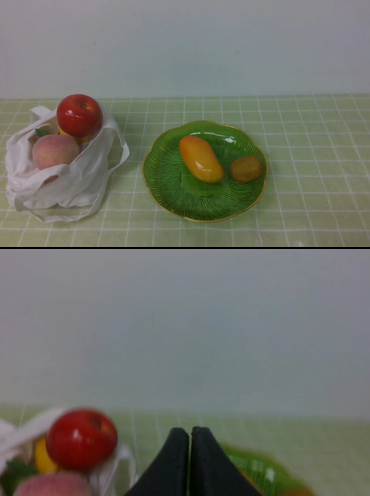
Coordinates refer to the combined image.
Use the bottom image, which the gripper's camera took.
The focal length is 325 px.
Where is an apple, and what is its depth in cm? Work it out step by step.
Location: (81, 438)
Edge pixels: (59, 417), (103, 462)
Size in the image = sqrt((103 - 59)^2 + (462 - 417)^2) = 63 px
Actual size: about 7.1 cm
Depth = focal length * actual size / size in the image = 325 * 7.1 / 63 = 36.6 cm
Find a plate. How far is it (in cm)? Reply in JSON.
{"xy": [258, 467], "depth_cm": 55.5}
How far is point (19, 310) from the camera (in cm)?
49.5
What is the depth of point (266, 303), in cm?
58.0
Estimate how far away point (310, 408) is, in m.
0.771
